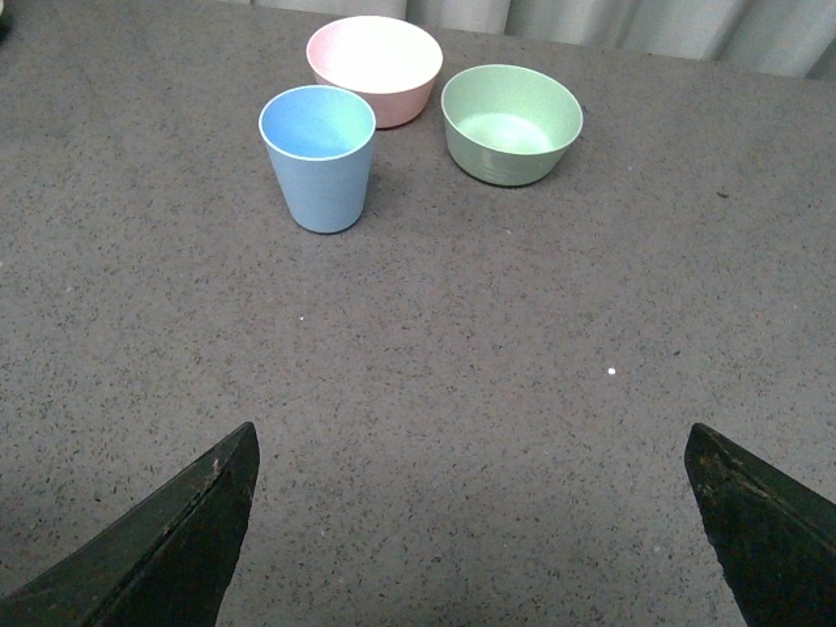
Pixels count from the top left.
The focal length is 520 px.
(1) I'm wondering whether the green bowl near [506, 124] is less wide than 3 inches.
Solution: No
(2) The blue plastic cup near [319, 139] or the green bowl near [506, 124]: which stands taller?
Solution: The blue plastic cup
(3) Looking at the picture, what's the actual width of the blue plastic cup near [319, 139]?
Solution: 3 inches
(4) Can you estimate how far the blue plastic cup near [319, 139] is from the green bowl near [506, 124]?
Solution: 7 inches
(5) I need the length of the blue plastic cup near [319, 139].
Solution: 4 inches
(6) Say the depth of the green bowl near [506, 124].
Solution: 19 inches
